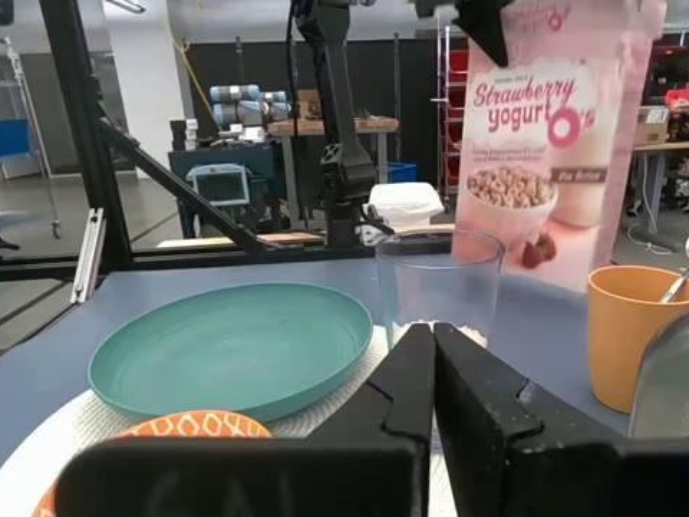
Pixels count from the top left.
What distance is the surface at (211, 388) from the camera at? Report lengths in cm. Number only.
42.3
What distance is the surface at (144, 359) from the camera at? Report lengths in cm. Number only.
45.3
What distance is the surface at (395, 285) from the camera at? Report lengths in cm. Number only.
32.3
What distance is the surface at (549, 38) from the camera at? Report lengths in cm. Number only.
48.4
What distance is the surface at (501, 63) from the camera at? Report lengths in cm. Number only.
52.9
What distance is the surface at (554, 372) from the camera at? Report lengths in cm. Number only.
41.2
